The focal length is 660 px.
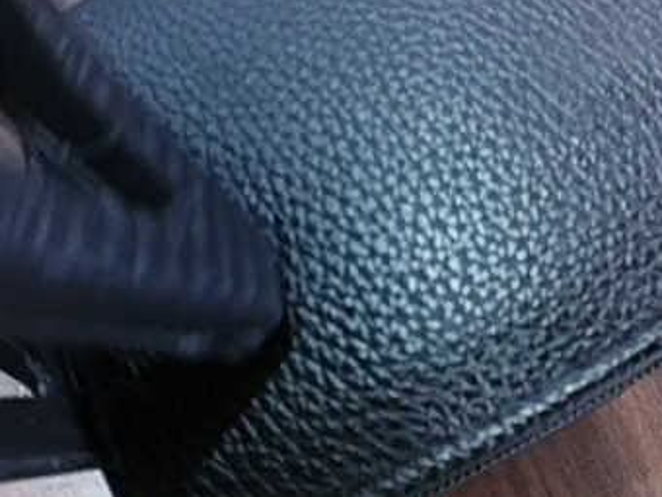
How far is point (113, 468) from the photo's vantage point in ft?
0.255

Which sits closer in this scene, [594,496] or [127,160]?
[127,160]

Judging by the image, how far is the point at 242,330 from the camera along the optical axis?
0.229 feet

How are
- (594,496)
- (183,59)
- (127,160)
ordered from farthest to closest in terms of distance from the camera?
(594,496) → (183,59) → (127,160)

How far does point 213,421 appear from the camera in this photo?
0.077 metres

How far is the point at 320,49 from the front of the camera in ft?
0.286

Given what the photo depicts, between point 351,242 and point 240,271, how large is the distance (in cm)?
1.6

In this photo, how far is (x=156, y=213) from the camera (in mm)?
62

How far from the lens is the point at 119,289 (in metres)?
0.054

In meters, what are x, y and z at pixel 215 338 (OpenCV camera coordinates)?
(-0.012, 0.009, 0.068)

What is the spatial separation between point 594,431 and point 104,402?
9.0cm

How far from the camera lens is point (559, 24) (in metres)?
0.084

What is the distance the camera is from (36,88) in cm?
6.0

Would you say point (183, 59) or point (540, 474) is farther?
point (540, 474)

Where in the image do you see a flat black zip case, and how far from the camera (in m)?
[526, 131], 0.080 m

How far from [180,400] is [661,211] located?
0.063 m

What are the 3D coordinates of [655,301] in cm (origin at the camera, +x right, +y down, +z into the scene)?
(3.8, 0.7, 7.1)
